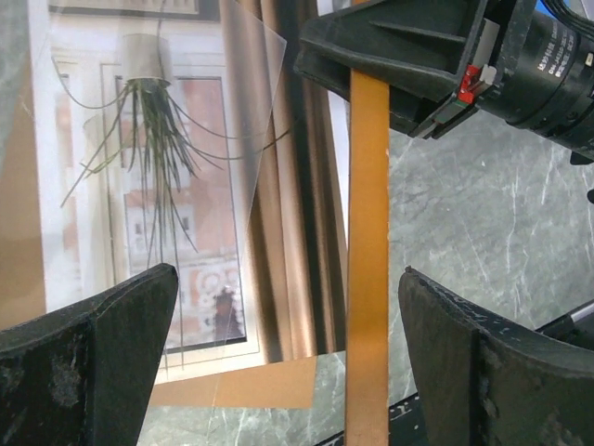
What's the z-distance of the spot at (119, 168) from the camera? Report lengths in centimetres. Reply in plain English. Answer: Seen from the camera, the spot at (119, 168) lies at a depth of 37.4cm.
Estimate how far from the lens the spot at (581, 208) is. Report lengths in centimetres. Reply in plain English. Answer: The spot at (581, 208) is at a depth of 52.2cm.
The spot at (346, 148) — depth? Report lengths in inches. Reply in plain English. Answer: From the lens, the spot at (346, 148) is about 17.2in away.
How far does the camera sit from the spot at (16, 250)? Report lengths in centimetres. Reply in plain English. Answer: The depth of the spot at (16, 250) is 34.5cm.
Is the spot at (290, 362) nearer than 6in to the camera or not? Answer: no
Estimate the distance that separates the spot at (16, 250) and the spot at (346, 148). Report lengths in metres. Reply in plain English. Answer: distance from the spot at (16, 250) to the spot at (346, 148) is roughly 0.327m
